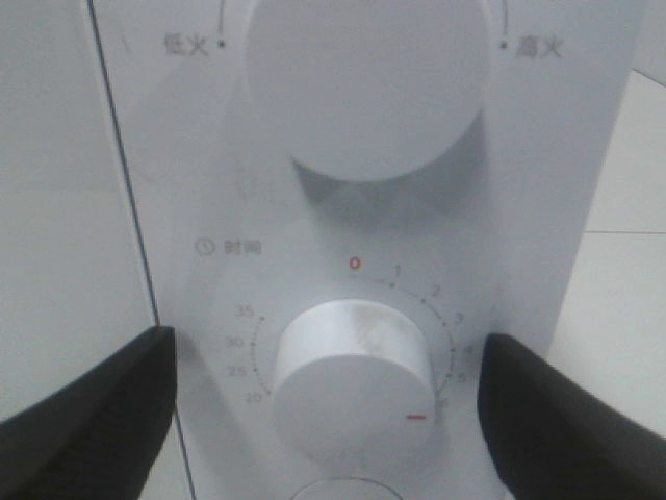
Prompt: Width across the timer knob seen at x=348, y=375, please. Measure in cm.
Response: About 3.4 cm.

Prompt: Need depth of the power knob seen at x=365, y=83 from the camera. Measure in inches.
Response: About 3.1 in.

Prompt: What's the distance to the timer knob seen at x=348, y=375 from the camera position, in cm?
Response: About 10.8 cm.

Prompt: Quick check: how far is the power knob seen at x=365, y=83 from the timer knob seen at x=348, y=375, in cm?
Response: About 6.0 cm.

